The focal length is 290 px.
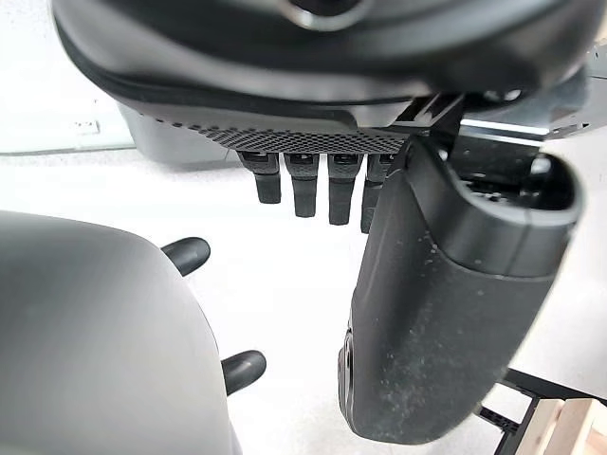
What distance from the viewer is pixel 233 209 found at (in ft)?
1.912

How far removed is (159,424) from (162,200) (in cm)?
54.1

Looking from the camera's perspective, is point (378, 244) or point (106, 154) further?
point (106, 154)

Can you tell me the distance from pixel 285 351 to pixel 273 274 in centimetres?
16.0

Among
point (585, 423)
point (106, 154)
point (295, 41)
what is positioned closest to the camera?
point (295, 41)

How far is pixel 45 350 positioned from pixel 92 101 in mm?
594

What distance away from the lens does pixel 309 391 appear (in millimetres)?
602

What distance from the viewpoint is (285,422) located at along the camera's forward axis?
578 mm

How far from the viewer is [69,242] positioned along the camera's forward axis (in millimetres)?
88

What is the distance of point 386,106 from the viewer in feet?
0.172

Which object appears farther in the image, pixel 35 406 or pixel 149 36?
pixel 35 406

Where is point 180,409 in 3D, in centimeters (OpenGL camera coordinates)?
(-4.1, -5.0, -8.3)

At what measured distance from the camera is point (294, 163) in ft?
0.448

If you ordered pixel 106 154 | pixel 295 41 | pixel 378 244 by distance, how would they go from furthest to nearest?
1. pixel 106 154
2. pixel 378 244
3. pixel 295 41

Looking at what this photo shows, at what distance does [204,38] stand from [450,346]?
7.0 cm

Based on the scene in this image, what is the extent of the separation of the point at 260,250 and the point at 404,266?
554 mm

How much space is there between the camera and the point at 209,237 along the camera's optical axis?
56.4 centimetres

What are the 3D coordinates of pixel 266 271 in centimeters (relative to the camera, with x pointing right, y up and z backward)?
(-11.0, -7.0, -59.5)

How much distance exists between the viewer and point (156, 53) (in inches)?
1.72

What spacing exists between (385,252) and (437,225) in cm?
1.6

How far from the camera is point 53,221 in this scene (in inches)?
3.84

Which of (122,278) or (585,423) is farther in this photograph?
(585,423)

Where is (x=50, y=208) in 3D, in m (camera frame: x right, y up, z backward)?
(-0.448, 0.049, -0.473)
